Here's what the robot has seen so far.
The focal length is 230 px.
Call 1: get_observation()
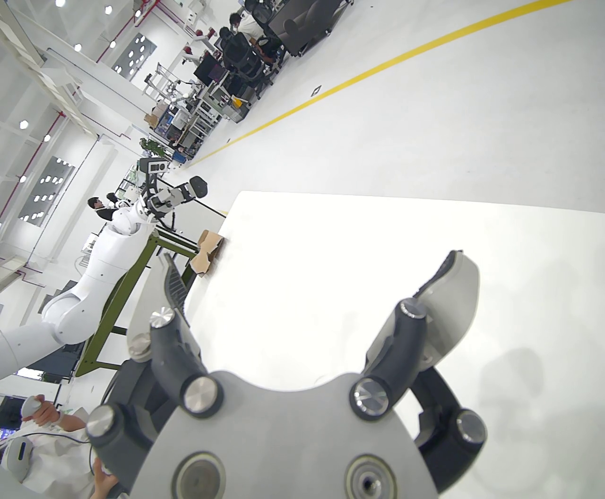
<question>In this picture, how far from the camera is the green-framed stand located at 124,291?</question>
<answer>Around 905 mm.</answer>
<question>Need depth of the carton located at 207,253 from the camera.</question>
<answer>Around 757 mm.</answer>
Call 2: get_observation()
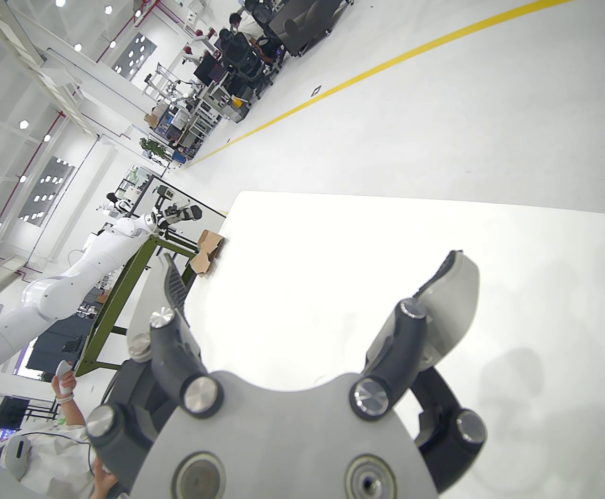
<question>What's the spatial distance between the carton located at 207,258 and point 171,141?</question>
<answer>Around 5473 mm.</answer>
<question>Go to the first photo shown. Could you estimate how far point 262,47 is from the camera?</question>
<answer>Around 3350 mm.</answer>
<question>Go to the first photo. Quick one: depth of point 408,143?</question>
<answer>Around 1236 mm.</answer>
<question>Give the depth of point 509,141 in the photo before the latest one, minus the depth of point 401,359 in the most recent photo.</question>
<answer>789 mm.</answer>
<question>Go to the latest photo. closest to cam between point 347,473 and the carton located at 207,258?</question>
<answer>Point 347,473.</answer>
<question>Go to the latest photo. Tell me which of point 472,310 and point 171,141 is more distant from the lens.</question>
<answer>Point 171,141.</answer>
